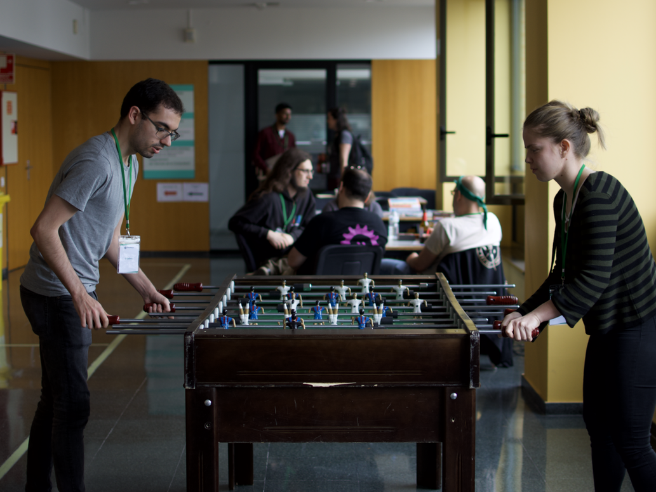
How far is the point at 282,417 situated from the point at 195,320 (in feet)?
1.30

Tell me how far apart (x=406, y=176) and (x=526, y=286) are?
542cm

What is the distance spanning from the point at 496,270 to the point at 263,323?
2262 millimetres

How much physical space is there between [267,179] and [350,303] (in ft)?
7.87

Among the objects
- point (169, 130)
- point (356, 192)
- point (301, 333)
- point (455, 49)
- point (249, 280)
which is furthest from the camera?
point (455, 49)

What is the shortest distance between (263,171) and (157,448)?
582 cm

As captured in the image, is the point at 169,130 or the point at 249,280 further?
the point at 249,280

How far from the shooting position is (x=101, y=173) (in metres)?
2.25

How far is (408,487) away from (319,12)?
7217mm

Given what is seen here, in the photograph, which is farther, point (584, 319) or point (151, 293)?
point (151, 293)

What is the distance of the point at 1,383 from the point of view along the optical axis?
165 inches

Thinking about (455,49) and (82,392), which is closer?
(82,392)

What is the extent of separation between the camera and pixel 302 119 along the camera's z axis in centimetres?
924

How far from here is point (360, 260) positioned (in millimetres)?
3868

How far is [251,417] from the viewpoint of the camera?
203 cm

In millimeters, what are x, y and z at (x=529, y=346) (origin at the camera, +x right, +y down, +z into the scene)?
(1103, 553, 3919)

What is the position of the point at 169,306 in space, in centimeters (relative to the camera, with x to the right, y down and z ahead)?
(-55, 21, 254)

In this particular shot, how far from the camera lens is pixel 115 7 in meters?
8.86

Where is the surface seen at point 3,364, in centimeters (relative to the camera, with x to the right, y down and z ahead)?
(-202, 74, 456)

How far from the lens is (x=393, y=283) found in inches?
113

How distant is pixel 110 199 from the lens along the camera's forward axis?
7.63ft

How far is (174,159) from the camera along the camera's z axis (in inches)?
367

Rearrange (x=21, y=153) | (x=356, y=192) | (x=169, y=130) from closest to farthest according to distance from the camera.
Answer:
(x=169, y=130), (x=356, y=192), (x=21, y=153)
